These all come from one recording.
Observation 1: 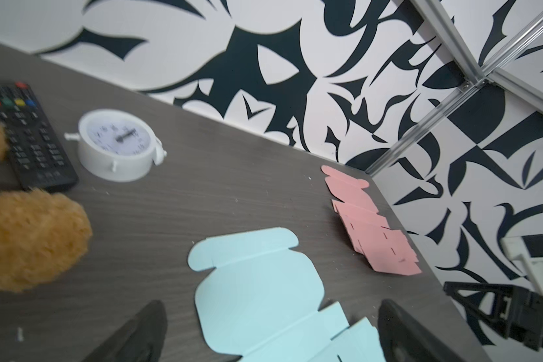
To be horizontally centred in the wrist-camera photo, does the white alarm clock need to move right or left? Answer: right
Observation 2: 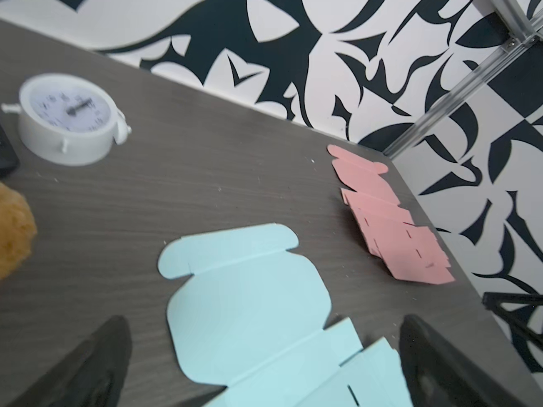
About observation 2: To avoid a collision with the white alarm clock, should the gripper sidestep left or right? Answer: right
